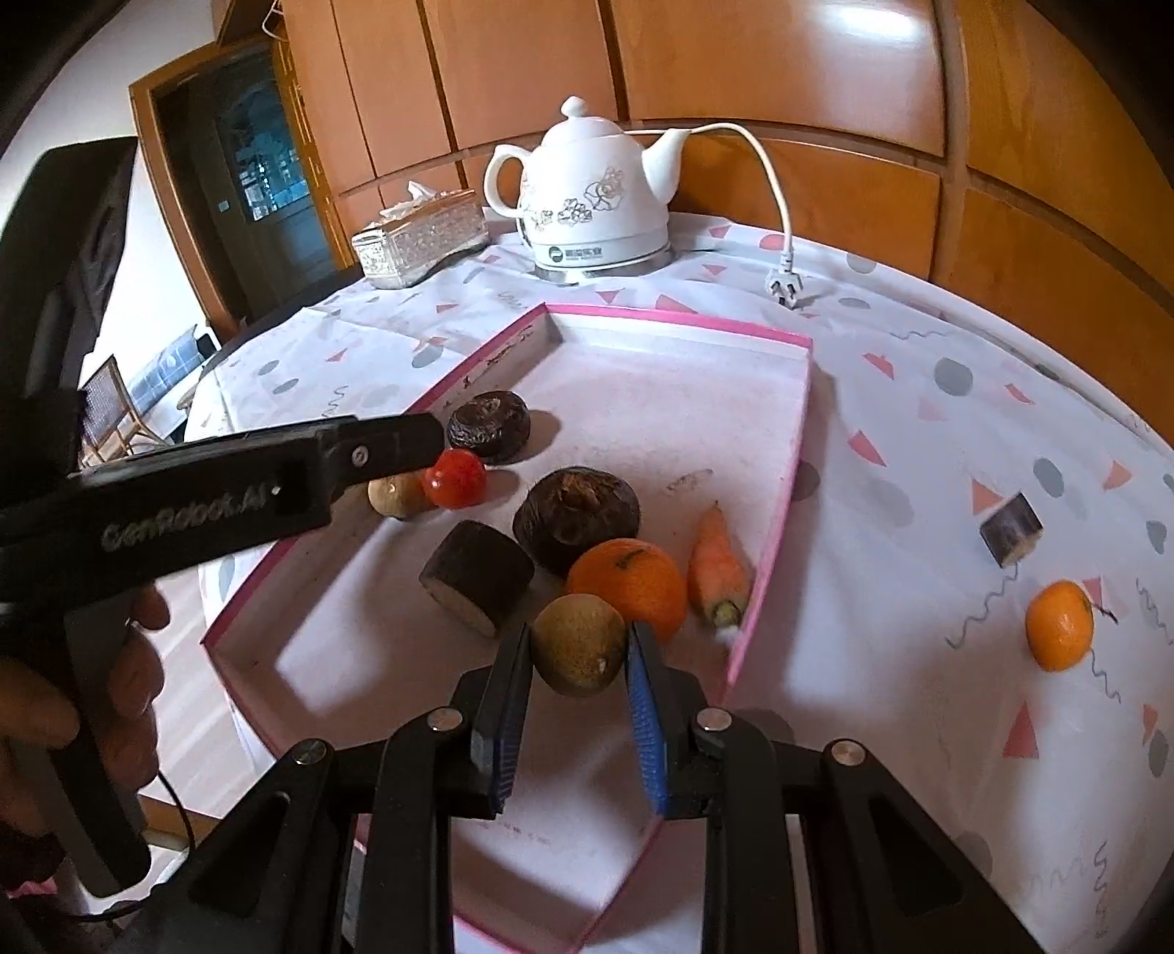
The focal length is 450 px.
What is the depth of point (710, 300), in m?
0.30
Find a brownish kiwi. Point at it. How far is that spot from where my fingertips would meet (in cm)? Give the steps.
Where the fingertips would meet: at (580, 635), depth ≈ 12.9 cm
Brownish kiwi: at (579, 645), depth ≈ 11.0 cm
Ahead = object depth − fingertip depth = 11.0 − 12.9 = -1.9 cm
Right of the fingertips ≈ 0.0 cm
Down from the fingertips ≈ -0.3 cm
Straight-line distance = √(ahead² + right² + down²) = √((-1.9)² + 0.0² + (-0.3)²) = 1.9 cm
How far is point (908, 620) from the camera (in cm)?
14.3
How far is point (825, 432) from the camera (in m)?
0.21
